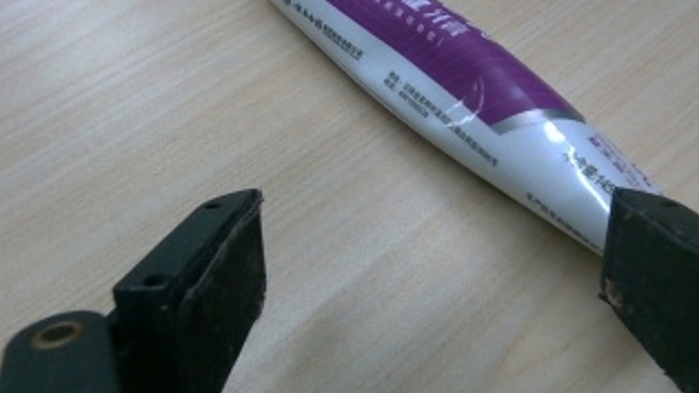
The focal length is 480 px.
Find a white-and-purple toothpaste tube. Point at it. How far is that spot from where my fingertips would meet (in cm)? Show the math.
Where the fingertips would meet: pixel (438, 214), depth: about 11.4 cm
White-and-purple toothpaste tube: pixel (444, 76), depth: about 13.9 cm
Forward = object depth - fingertip depth = 13.9 - 11.4 = 2.5 cm
Right of the fingertips: about 0.4 cm
Down from the fingertips: about -3.8 cm
Distance = sqrt(forward^2 + right^2 + down^2) = sqrt(2.5^2 + 0.4^2 + (-3.8)^2) = 4.6 cm
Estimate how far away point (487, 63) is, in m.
0.14
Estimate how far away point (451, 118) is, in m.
0.14
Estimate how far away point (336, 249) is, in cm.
13.6
